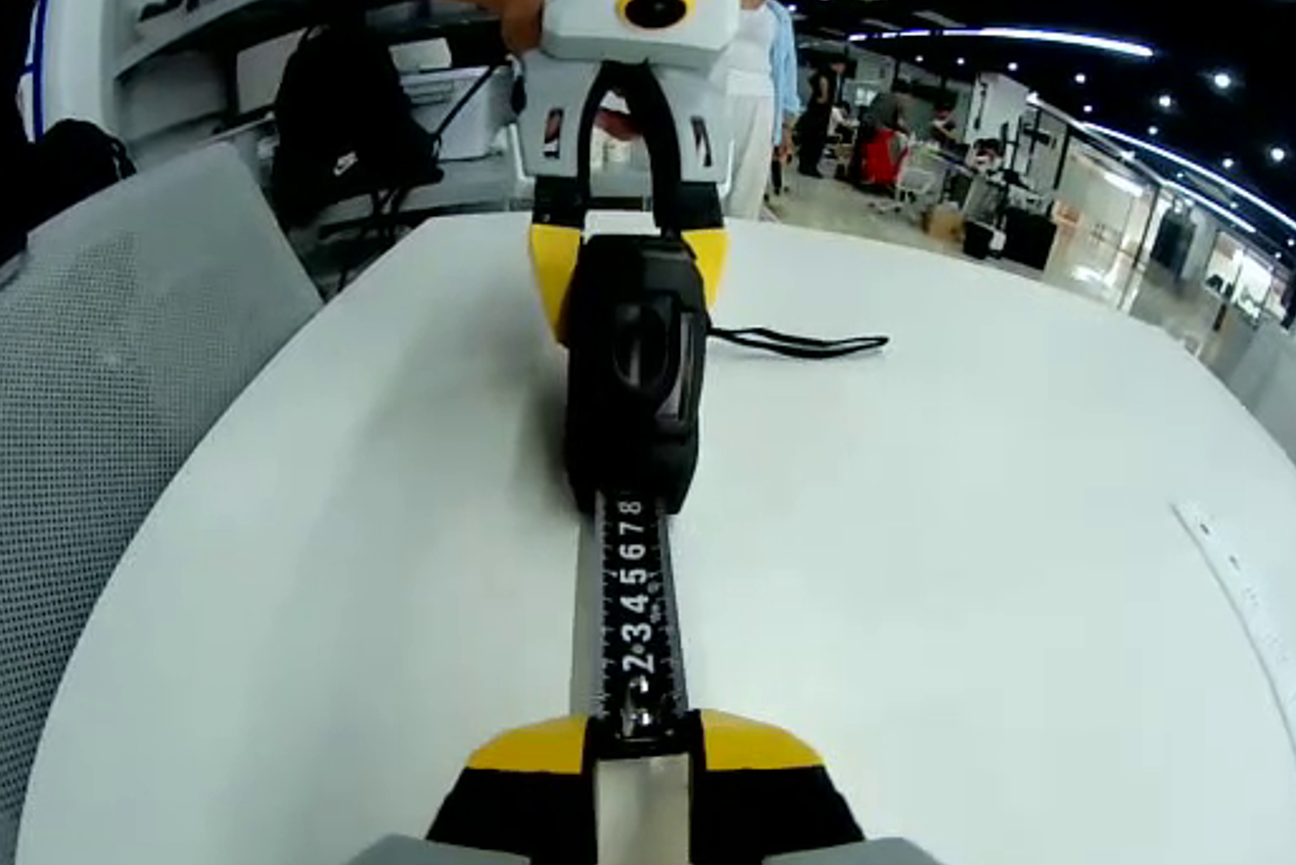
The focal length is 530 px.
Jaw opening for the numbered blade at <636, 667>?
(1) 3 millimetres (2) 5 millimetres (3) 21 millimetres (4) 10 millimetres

(3) 21 millimetres

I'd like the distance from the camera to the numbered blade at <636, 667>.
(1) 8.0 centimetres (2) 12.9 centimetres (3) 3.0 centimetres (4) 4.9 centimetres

(2) 12.9 centimetres

